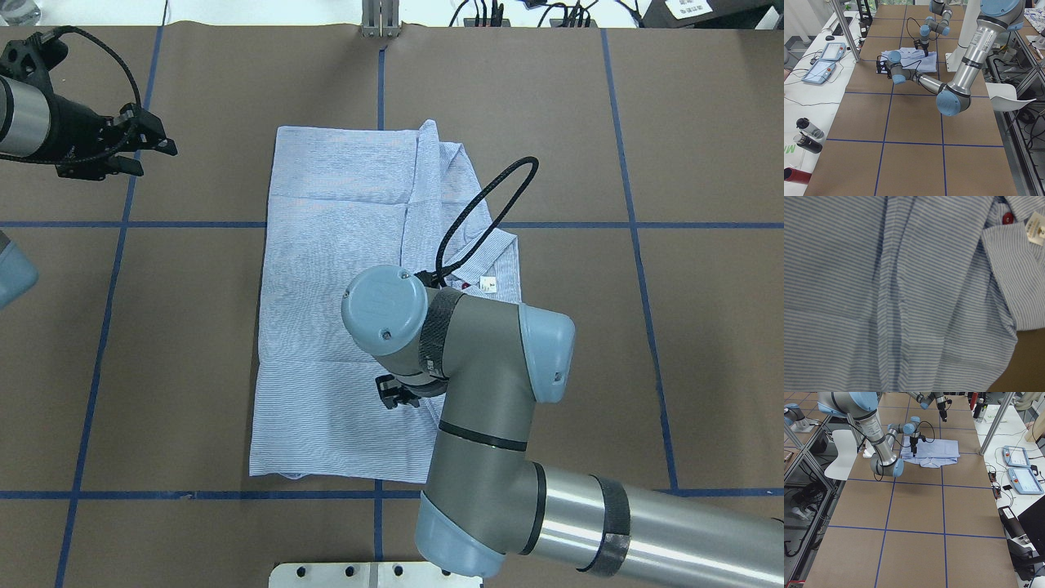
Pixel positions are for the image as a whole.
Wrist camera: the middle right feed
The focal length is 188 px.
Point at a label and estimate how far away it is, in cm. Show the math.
Pixel: (1036, 228)
Edge pixels: (1035, 211), (1035, 243)
Size in pixels = 243 - 211 = 32 px
Actual size ≈ 2.9 cm
Distance from the camera = focal length × actual size / size in pixels = 188 × 2.9 / 32 = 17.0 cm
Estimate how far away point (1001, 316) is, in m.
0.17
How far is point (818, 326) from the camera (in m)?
0.14
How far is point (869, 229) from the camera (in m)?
0.14
